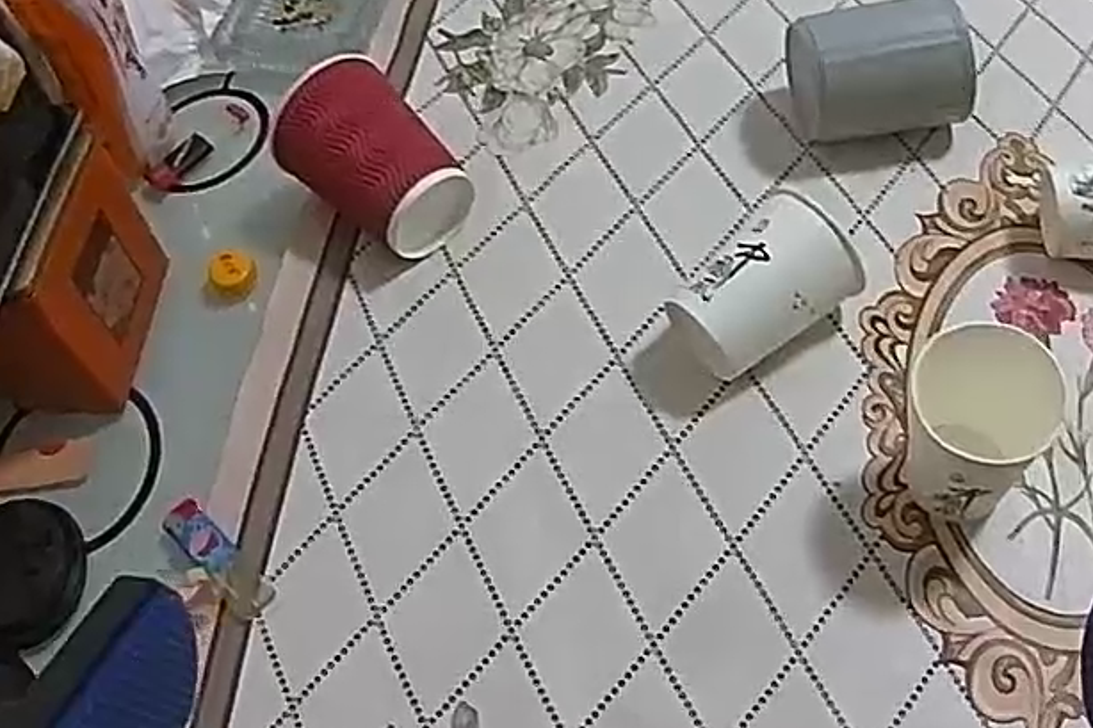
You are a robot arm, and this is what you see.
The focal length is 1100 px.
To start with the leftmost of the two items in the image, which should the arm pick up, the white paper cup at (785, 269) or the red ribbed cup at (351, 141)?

The red ribbed cup

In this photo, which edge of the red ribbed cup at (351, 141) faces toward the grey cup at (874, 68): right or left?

Right

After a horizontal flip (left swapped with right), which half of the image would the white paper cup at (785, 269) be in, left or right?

Left

